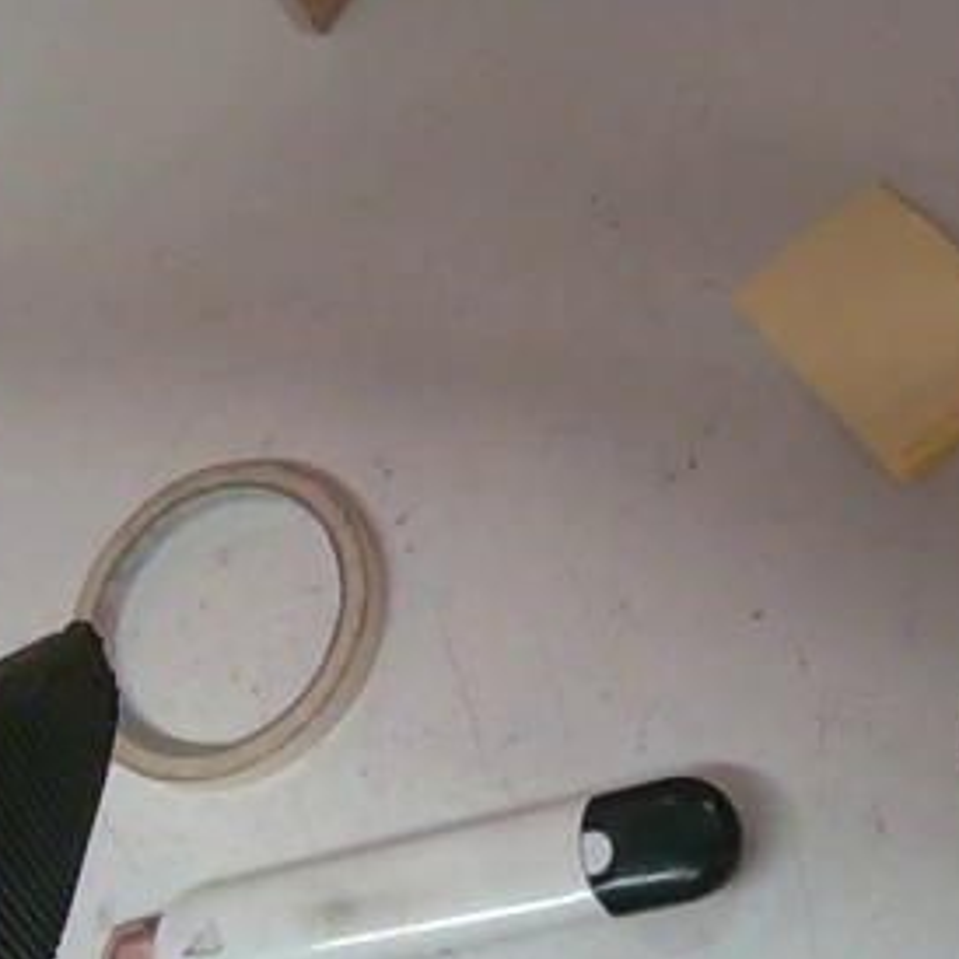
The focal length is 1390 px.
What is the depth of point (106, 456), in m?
0.425
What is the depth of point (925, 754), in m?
0.307
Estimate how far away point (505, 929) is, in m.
0.310
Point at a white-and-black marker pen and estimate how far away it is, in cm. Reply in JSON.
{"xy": [428, 890], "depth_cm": 31.7}
